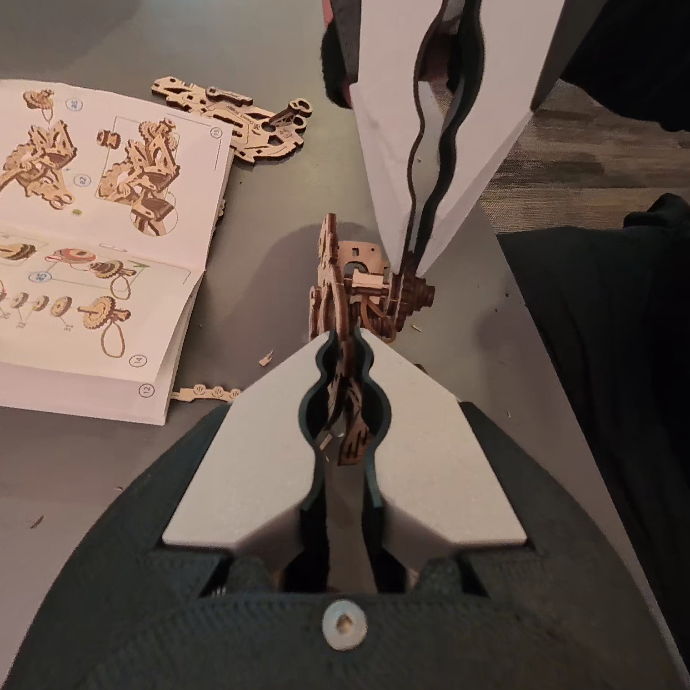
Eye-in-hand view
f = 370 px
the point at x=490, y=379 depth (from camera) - 234 mm
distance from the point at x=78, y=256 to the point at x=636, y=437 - 389 mm
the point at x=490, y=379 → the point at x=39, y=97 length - 298 mm
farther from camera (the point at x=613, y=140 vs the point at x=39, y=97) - the point at x=613, y=140
